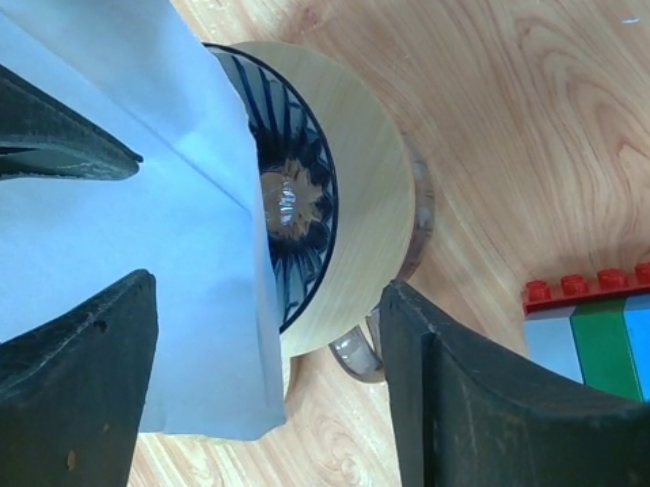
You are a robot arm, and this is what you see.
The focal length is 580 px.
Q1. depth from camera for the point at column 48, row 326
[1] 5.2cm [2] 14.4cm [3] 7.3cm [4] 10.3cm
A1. [4] 10.3cm

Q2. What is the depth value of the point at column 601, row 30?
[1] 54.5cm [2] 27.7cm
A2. [2] 27.7cm

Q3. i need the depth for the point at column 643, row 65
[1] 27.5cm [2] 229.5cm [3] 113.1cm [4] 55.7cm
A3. [1] 27.5cm

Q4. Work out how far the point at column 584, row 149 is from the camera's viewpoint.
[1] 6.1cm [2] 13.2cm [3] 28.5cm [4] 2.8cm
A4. [3] 28.5cm

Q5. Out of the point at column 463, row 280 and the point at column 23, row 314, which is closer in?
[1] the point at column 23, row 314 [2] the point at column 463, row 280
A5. [1] the point at column 23, row 314

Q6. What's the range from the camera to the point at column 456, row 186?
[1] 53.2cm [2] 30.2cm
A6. [2] 30.2cm

